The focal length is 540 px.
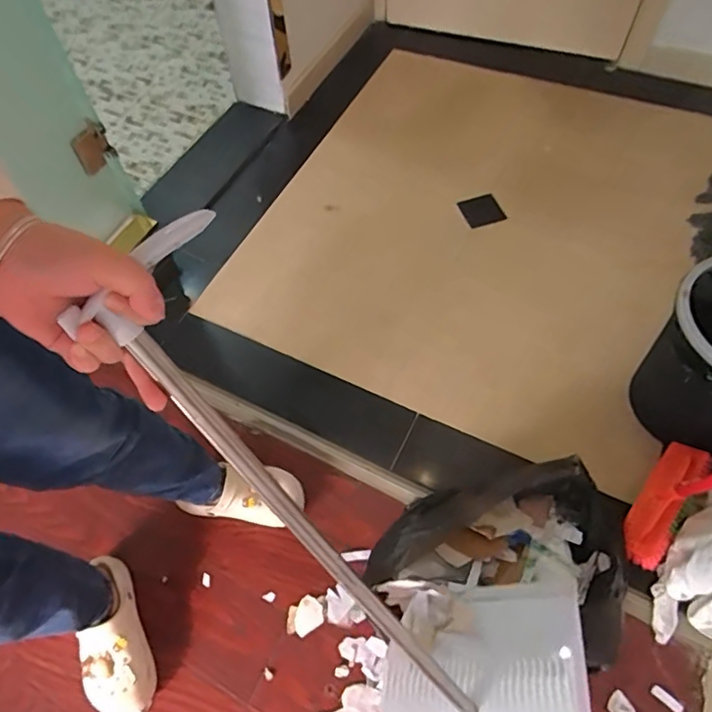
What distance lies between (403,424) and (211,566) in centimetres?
46.3

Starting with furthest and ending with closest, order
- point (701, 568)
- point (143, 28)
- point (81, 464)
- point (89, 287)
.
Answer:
point (143, 28) → point (701, 568) → point (81, 464) → point (89, 287)

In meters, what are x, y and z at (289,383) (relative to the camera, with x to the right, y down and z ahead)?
(-0.153, 0.061, 1.220)

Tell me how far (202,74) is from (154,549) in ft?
5.148

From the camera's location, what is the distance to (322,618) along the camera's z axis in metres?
0.926

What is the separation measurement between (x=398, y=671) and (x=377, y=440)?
512 millimetres

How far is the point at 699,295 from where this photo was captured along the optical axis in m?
0.936

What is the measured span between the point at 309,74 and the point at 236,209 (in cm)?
44.1

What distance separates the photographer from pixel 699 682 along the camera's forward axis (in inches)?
33.38

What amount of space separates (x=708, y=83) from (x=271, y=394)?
1392 mm

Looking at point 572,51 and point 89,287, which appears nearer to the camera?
point 89,287

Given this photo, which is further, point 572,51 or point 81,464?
point 572,51

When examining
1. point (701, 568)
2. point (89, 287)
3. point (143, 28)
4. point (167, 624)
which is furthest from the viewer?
point (143, 28)

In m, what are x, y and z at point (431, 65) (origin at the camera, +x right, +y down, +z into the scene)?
(0.238, -0.935, 1.731)

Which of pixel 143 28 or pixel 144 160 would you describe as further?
pixel 143 28

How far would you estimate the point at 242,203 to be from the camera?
1.612 meters

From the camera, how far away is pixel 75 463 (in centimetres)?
60.3

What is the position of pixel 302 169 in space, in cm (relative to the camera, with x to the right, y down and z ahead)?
(-16.1, -55.3, 157.2)

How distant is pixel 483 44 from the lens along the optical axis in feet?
5.636

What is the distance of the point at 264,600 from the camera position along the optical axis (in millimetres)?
947

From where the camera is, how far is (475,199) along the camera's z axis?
137.9cm

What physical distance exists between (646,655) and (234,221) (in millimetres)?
1399

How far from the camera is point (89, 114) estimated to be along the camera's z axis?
41.57 inches
